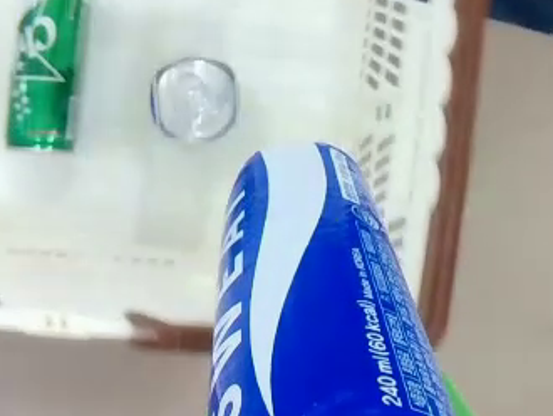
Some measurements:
Q: The spot at pixel (x=124, y=396) further away than the spot at pixel (x=490, y=249)?
Options: Yes | No
A: No
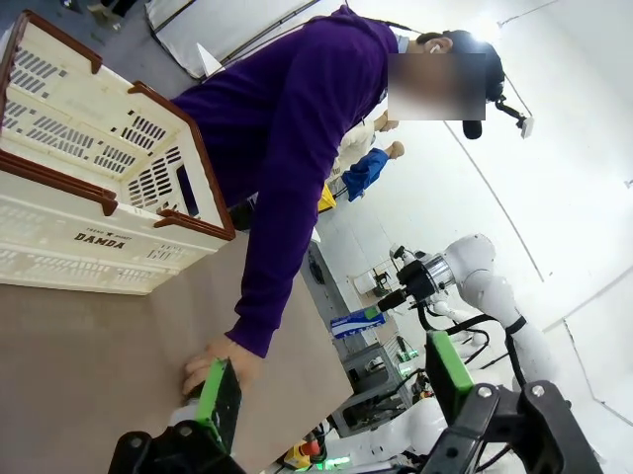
Q: The spot at pixel (x=47, y=340) further away than the spot at pixel (x=93, y=130)?
Options: Yes | No
A: No
